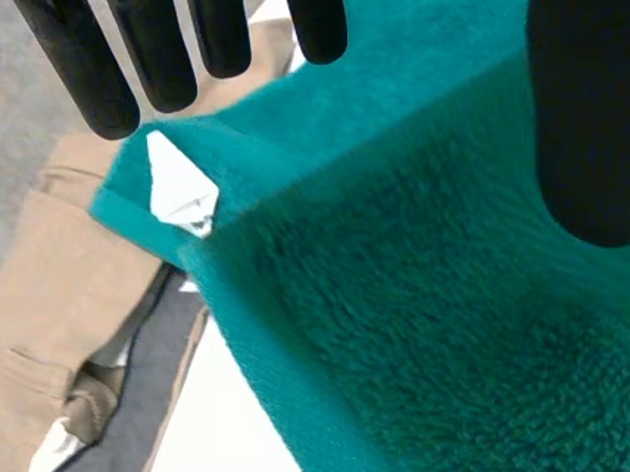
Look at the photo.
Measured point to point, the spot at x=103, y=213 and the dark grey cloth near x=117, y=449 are 13.2 cm apart.
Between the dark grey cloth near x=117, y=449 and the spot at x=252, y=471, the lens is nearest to the spot at x=252, y=471.
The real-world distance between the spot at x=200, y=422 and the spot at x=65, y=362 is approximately 8.5 cm.
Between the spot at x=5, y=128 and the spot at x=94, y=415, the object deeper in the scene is the spot at x=5, y=128.
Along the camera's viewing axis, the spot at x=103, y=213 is 32.9 cm out.
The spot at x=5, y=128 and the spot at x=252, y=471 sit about 49.3 cm from each other.
